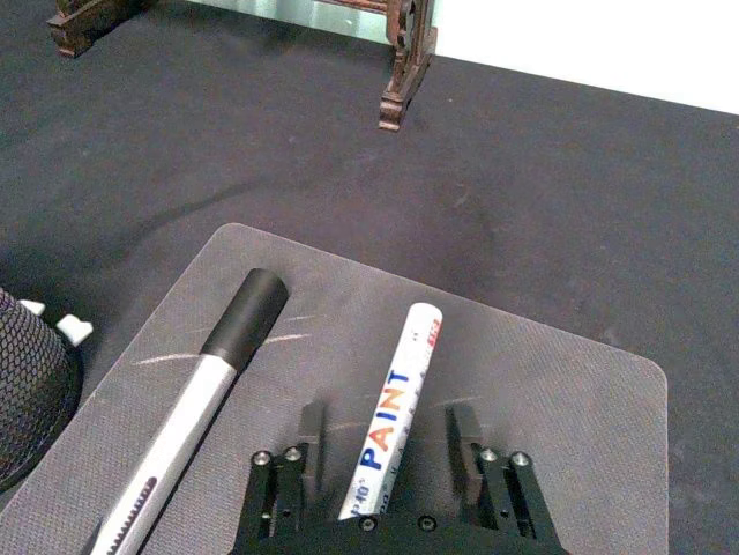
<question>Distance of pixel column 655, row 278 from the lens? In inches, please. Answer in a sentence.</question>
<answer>The range from the camera to pixel column 655, row 278 is 9.0 inches.</answer>
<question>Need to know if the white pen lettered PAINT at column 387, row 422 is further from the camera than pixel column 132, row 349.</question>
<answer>Nope.</answer>
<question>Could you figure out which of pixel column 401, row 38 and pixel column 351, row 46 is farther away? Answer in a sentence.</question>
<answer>Given pixel column 401, row 38 and pixel column 351, row 46, the farther one from the lens is pixel column 351, row 46.</answer>
